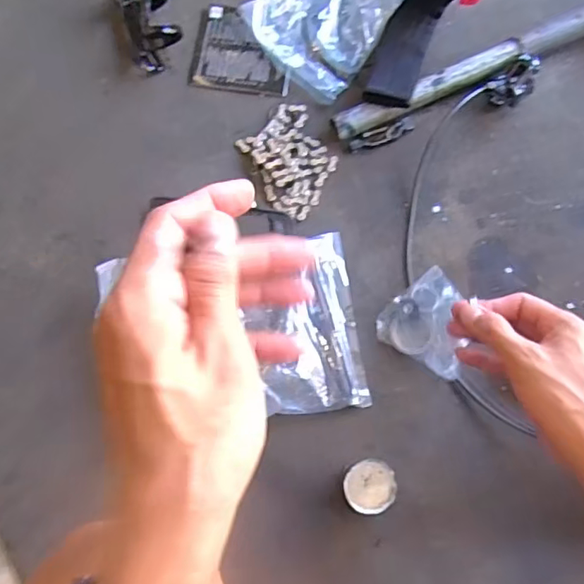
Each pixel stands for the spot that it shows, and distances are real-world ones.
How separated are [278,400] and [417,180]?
32.1cm

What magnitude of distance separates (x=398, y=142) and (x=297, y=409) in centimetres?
35.8

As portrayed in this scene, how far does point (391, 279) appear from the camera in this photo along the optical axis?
68.9cm

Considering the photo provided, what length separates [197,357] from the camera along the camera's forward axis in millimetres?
214

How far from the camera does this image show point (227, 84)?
2.433ft

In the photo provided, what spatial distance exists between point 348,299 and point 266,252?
39.9 centimetres

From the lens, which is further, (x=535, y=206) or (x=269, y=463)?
(x=535, y=206)

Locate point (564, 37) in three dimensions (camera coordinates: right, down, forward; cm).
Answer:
(34.6, -32.2, 71.0)

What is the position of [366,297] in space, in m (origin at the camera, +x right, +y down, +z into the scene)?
(0.090, 0.006, 0.678)

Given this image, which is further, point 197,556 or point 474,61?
point 474,61

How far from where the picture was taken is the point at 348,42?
2.418 ft

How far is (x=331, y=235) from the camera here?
0.682m

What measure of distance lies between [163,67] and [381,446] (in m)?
0.551

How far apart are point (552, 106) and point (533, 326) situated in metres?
0.441

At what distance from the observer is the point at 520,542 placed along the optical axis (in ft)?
2.005

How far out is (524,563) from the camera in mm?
604

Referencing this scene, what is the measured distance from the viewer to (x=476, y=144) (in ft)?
2.391

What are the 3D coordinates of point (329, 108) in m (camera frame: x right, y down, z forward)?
(0.049, -0.236, 0.724)

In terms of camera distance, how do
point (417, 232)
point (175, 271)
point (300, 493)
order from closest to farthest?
point (175, 271), point (300, 493), point (417, 232)

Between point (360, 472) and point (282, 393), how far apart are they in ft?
0.406

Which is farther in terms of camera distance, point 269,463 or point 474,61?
point 474,61

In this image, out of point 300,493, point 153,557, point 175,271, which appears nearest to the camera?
point 153,557

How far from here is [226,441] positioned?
8.35 inches
